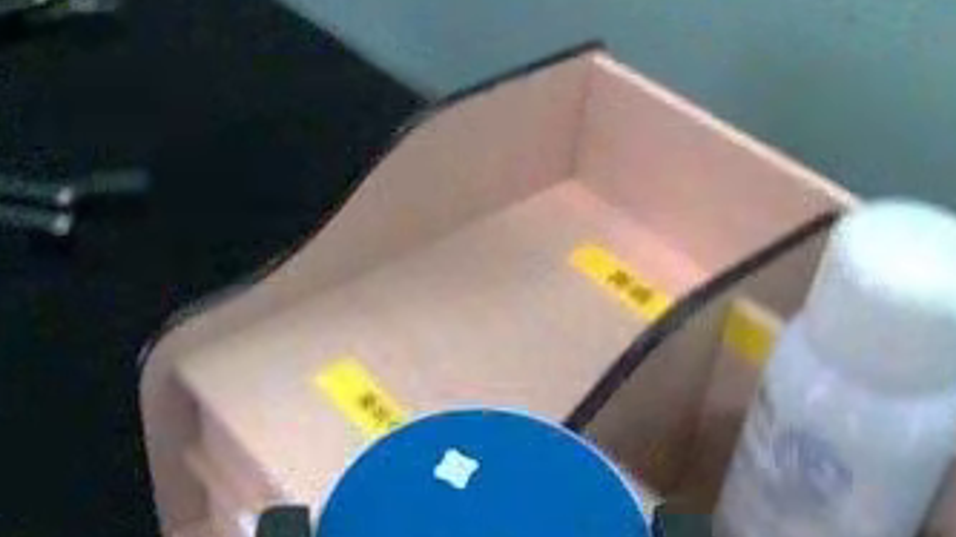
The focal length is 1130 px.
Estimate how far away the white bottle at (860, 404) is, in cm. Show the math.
Physical size: about 4.2 cm
Endpoints: (771, 362), (955, 450)
Size in pixels = sqrt((955 - 771)^2 + (450 - 362)^2) = 204 px
Distance from the camera = focal length * physical size / size in pixels = 1130 * 4.2 / 204 = 23.3 cm
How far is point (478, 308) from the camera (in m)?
0.369
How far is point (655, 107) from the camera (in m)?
0.385
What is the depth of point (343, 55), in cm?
67.5
